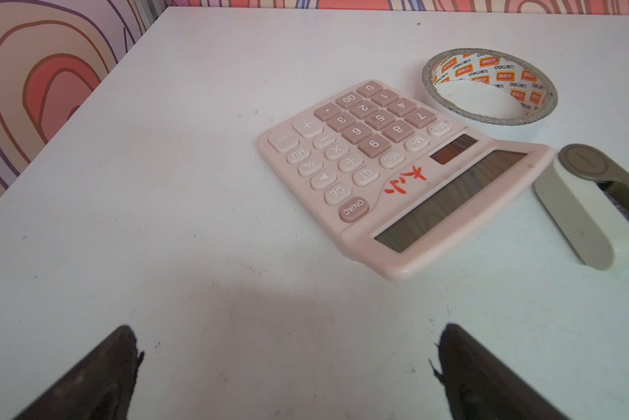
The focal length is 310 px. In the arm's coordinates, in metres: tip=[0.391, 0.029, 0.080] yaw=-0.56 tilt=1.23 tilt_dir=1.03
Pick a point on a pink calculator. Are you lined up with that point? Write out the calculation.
Pink calculator: at (393, 174)
Where the gripper would land if lowered vertically: (293, 395)
Offset right in the image ≈ 0.063 m
Offset up in the image ≈ 0.097 m
Image right, in the arm's axes = (cos(yaw), sin(yaw)) = (cos(-0.56), sin(-0.56)) = (0.847, -0.531)
Image up, in the arm's axes = (-sin(yaw), cos(yaw)) = (0.531, 0.847)
Move = offset right × image right + offset up × image up = 0.063 × (0.847, -0.531) + 0.097 × (0.531, 0.847) = (0.105, 0.049) m
Target = tip + move = (0.391, 0.029) + (0.105, 0.049) = (0.496, 0.078) m
Distance to move = √(0.105² + 0.049²) = 0.116 m
Lined up (within 0.02 m)? 0.116 ≥ 0.02, so no
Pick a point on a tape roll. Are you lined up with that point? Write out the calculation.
Tape roll: at (490, 87)
Where the gripper would land if lowered vertically: (293, 395)
Offset right in the image ≈ 0.170 m
Offset up in the image ≈ 0.196 m
Image right, in the arm's axes = (cos(yaw), sin(yaw)) = (cos(-0.56), sin(-0.56)) = (0.847, -0.531)
Image up, in the arm's axes = (-sin(yaw), cos(yaw)) = (0.531, 0.847)
Move = offset right × image right + offset up × image up = 0.170 × (0.847, -0.531) + 0.196 × (0.531, 0.847) = (0.248, 0.076) m
Target = tip + move = (0.391, 0.029) + (0.248, 0.076) = (0.639, 0.105) m
Distance to move = √(0.248² + 0.076²) = 0.259 m
Lined up (within 0.02 m)? 0.259 ≥ 0.02, so no
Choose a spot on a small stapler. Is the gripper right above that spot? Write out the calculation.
Small stapler: at (610, 208)
Where the gripper would land if lowered vertically: (293, 395)
Offset right in the image ≈ 0.172 m
Offset up in the image ≈ 0.070 m
Image right, in the arm's axes = (cos(yaw), sin(yaw)) = (cos(-0.56), sin(-0.56)) = (0.847, -0.531)
Image up, in the arm's axes = (-sin(yaw), cos(yaw)) = (0.531, 0.847)
Move = offset right × image right + offset up × image up = 0.172 × (0.847, -0.531) + 0.070 × (0.531, 0.847) = (0.183, -0.032) m
Target = tip + move = (0.391, 0.029) + (0.183, -0.032) = (0.574, -0.003) m
Distance to move = √(0.183² + (-0.032)²) = 0.186 m
Lined up (within 0.02 m)? 0.186 ≥ 0.02, so no
